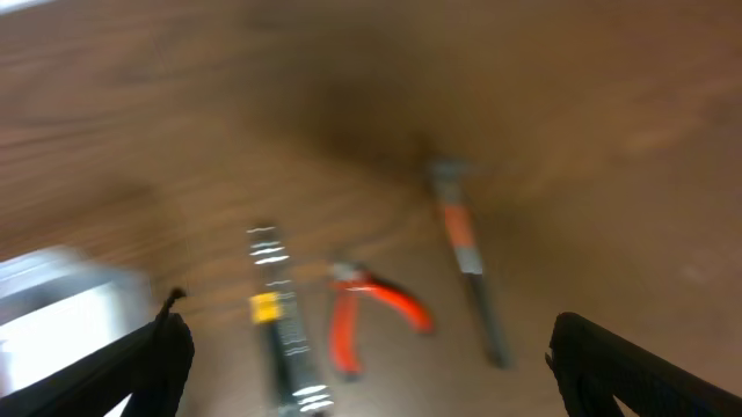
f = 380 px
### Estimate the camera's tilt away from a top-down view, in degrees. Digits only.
12

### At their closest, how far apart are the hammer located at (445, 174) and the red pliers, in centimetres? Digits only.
3.7

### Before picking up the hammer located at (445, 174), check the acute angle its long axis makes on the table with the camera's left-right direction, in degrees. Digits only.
79

